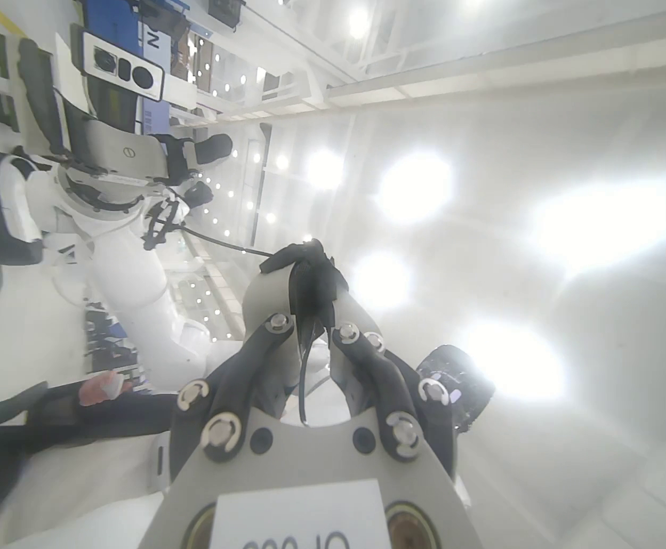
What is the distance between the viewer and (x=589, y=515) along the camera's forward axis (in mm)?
2555

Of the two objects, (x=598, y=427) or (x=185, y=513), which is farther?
(x=598, y=427)

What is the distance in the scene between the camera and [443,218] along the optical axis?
3346mm

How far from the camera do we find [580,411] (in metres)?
2.592

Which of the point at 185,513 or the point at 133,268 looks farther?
the point at 133,268

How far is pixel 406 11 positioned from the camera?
388.4cm

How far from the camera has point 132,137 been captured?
0.201 metres

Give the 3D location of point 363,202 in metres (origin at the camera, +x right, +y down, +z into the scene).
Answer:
(0.527, -1.271, 4.219)

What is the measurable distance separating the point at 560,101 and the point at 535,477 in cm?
406.2

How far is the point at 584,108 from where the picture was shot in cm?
245.7

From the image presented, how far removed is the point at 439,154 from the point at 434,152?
8.8 centimetres

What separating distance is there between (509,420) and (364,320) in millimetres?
3935

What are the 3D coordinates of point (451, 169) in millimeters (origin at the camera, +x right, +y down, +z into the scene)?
(1587, -1423, 3294)

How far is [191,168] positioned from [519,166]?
3.573 m

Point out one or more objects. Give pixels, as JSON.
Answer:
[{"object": "zip tie", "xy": [303, 365]}]

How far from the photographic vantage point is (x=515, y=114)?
9.340 ft

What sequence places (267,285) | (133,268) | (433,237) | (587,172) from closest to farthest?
(267,285), (133,268), (587,172), (433,237)

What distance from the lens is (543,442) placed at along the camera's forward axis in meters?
2.784
